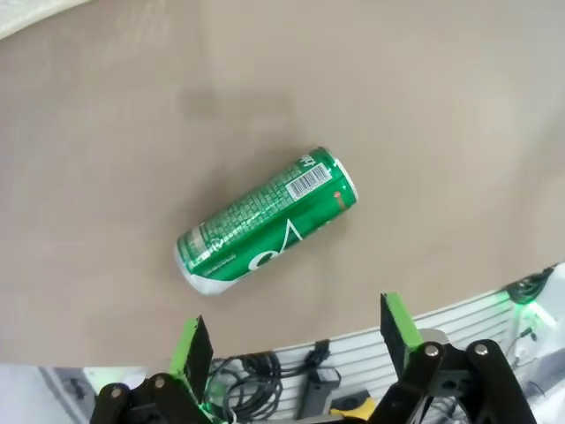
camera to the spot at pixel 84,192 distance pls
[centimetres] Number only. 22.1
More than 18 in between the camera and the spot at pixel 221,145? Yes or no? No
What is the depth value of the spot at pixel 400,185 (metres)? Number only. 0.287
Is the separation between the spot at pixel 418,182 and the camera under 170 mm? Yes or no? No
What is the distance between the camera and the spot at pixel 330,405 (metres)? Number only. 0.513
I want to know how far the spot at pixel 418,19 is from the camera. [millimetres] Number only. 249
